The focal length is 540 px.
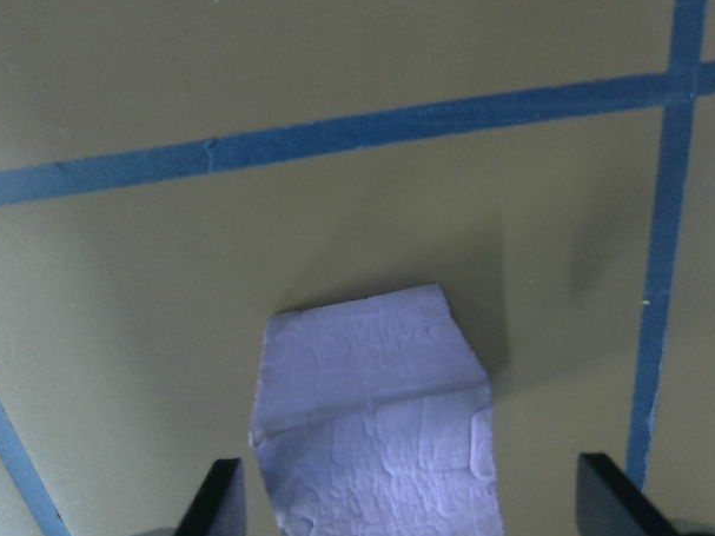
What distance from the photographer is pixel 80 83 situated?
15.1 centimetres

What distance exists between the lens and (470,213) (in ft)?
0.570

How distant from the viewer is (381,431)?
0.441 ft

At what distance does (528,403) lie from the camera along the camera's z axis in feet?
0.683

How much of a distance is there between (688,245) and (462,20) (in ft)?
0.358

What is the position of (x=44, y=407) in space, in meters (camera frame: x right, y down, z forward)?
(-0.111, 0.049, 0.195)

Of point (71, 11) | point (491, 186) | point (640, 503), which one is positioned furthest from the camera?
point (491, 186)

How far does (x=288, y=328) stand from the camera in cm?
17.5

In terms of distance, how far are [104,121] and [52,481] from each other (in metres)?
0.142

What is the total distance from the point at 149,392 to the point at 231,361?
0.033 m

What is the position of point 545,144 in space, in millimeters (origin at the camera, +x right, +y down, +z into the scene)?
(58, -38, 166)

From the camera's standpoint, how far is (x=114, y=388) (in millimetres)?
193

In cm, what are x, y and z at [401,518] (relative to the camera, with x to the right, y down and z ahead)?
(1.2, 6.8, 14.7)

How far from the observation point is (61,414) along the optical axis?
0.645 ft

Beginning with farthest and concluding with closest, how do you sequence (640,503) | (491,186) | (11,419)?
(11,419), (491,186), (640,503)

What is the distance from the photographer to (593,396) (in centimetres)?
20.9

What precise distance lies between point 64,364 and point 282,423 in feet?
0.322

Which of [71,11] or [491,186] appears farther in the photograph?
[491,186]

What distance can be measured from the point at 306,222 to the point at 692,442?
185mm

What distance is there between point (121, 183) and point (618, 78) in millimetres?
150

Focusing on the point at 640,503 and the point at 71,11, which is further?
the point at 71,11

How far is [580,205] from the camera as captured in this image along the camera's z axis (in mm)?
175

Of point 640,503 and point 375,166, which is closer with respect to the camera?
point 640,503
